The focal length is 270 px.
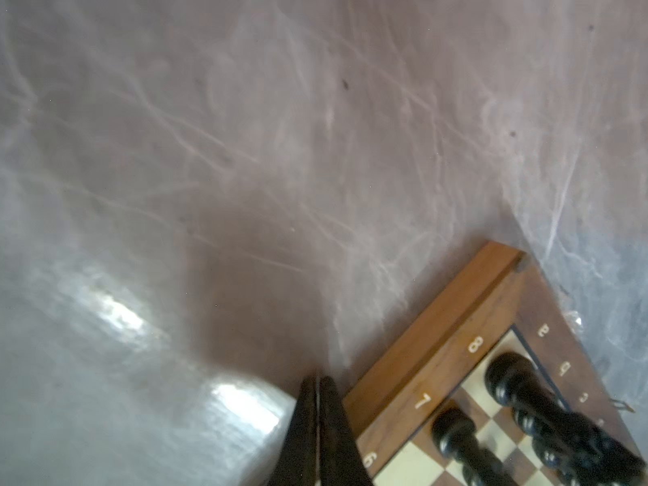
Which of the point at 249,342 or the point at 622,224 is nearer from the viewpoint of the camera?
the point at 249,342

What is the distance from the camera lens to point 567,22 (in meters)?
0.088

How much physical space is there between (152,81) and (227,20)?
0.022m

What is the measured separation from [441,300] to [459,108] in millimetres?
61

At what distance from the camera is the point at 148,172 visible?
0.066 metres

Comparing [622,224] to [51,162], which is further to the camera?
[622,224]

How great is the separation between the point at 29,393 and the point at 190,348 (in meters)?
0.041

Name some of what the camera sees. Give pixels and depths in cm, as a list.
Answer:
- table (120, 315): 7.3 cm

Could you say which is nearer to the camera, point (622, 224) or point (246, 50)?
point (246, 50)

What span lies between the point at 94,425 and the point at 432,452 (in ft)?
0.360

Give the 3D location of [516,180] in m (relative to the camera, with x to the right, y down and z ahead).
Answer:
(0.070, -0.021, 0.100)

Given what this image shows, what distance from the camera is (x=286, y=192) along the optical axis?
3.04 inches

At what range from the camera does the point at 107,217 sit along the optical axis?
6.6 cm

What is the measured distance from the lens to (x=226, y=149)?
70mm

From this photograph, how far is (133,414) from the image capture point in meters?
0.082

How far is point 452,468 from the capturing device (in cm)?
10.6

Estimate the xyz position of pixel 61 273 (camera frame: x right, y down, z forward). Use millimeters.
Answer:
(-66, 7, 67)

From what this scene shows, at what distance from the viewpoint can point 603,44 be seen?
0.095 meters
